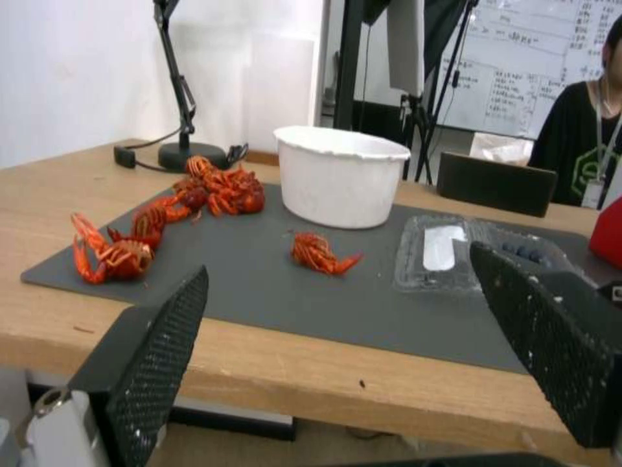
Q: Distance from camera: which is greater, the point at [70, 269] or the point at [328, 340]?
A: the point at [70, 269]
Q: Which one is deeper in the image, the point at [297, 113] or the point at [98, 279]?
A: the point at [297, 113]
Q: Which of the point at [541, 19] and the point at [510, 179] is at the greater distance from the camera?
A: the point at [541, 19]
